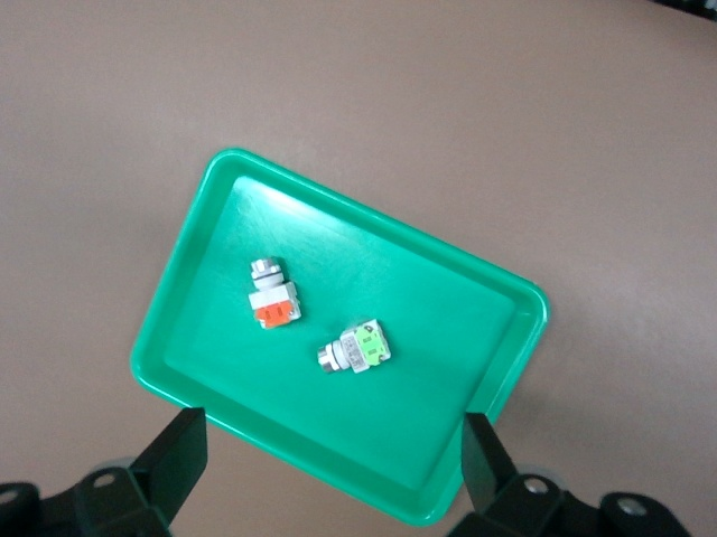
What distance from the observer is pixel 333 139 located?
1.333ft

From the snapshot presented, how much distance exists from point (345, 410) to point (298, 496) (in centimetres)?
10.5

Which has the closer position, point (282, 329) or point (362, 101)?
point (362, 101)

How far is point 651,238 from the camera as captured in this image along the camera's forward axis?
38.5 cm

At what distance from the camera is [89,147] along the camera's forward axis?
0.43 m

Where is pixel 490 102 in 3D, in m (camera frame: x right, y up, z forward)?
(0.115, 0.154, 0.389)

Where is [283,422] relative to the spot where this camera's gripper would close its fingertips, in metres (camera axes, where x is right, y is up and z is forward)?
(-0.068, -0.088, 0.272)

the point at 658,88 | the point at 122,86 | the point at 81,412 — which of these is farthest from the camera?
the point at 81,412

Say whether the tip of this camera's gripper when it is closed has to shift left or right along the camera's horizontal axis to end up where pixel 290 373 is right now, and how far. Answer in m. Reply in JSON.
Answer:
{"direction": "left", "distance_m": 0.060}

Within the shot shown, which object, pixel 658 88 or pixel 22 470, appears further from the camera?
pixel 22 470

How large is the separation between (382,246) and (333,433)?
0.631ft

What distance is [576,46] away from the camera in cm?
37.8

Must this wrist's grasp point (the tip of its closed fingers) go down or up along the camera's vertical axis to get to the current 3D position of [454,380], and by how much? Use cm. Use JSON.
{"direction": "down", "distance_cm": 4.1}

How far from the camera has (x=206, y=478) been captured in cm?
44.9

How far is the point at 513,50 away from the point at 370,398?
1.141 ft

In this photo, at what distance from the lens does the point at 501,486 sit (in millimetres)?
113

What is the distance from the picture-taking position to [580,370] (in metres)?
0.40

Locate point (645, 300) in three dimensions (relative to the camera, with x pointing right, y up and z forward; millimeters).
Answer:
(257, -25, 390)

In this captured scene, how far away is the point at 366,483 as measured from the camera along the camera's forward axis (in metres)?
0.42

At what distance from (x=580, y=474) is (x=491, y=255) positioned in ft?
0.74

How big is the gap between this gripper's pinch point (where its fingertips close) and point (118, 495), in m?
0.08

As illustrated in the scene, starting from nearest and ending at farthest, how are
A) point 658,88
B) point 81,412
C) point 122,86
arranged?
point 658,88
point 122,86
point 81,412

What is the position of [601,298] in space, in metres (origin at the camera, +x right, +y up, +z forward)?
(0.218, -0.023, 0.394)

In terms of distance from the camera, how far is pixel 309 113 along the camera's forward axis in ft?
1.33

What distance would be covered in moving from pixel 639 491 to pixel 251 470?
14.81 inches

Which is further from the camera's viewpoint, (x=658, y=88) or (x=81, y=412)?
(x=81, y=412)

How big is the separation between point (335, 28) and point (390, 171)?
0.463 feet
